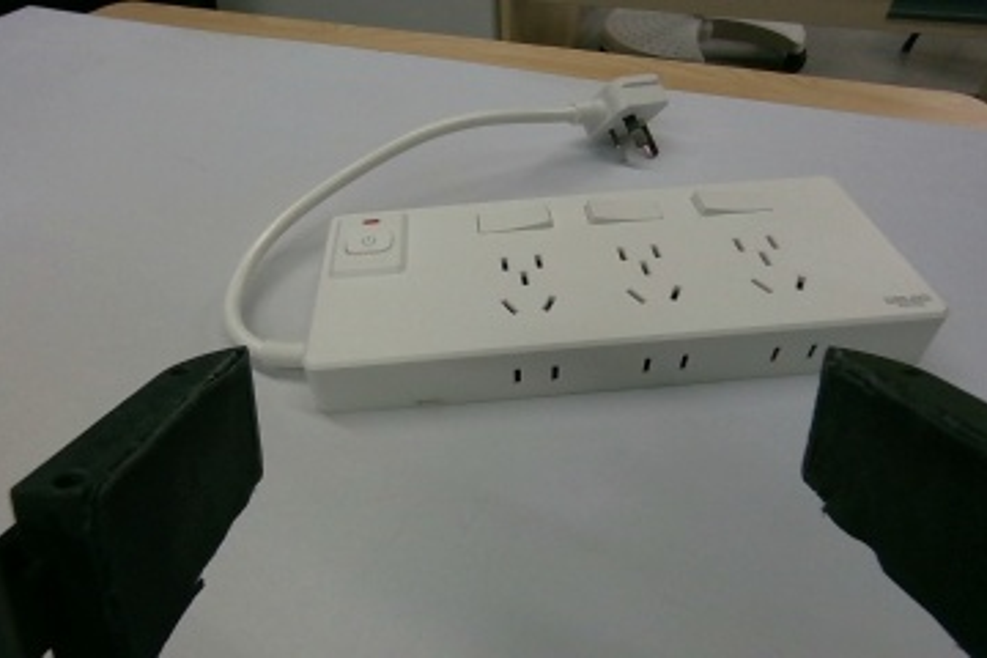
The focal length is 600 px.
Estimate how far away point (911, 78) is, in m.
1.775
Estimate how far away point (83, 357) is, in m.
0.235
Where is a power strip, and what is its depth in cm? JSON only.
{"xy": [684, 283], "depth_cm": 20.9}
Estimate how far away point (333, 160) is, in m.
0.333
